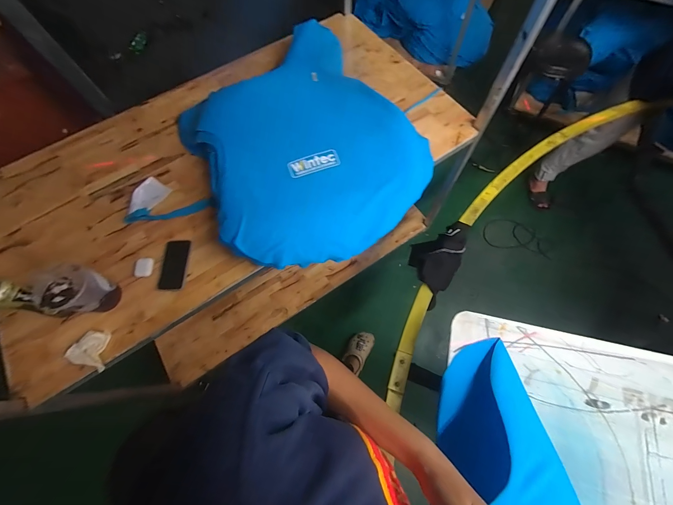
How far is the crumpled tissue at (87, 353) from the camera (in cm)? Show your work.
Edges: (63, 355), (104, 365)
True size across the line of sight ≈ 10.6 cm
Size in pixels = sqrt((104 - 63)^2 + (365 - 355)^2) = 42 px
Focal length ≈ 280 px
Distance from the camera = focal length * true size / size in pixels = 280 * 10.6 / 42 = 70.7 cm
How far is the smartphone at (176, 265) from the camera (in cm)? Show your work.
Edges: (180, 240), (169, 290)
True size across the line of sight ≈ 14.2 cm
Size in pixels = sqrt((180 - 169)^2 + (290 - 240)^2) = 51 px
Distance from the camera = focal length * true size / size in pixels = 280 * 14.2 / 51 = 78.0 cm
